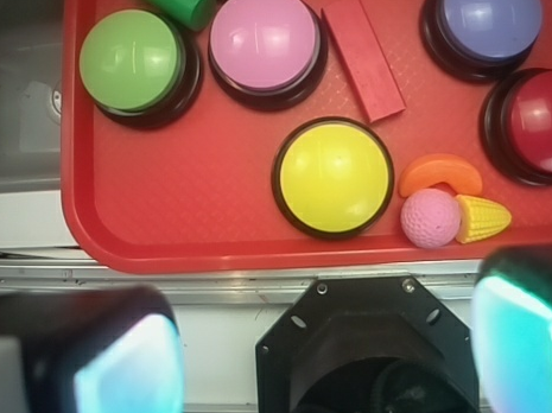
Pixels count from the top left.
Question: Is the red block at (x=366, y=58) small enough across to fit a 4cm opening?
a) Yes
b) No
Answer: a

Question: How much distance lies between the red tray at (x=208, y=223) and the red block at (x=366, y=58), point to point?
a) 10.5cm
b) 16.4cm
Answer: b

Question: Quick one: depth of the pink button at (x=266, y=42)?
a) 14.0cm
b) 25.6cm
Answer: b

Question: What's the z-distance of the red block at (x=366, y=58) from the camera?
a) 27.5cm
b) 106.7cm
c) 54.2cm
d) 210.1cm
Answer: a

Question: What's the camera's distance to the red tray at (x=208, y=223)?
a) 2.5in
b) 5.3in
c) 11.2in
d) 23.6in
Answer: c

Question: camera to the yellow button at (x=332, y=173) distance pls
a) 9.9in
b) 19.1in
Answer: a

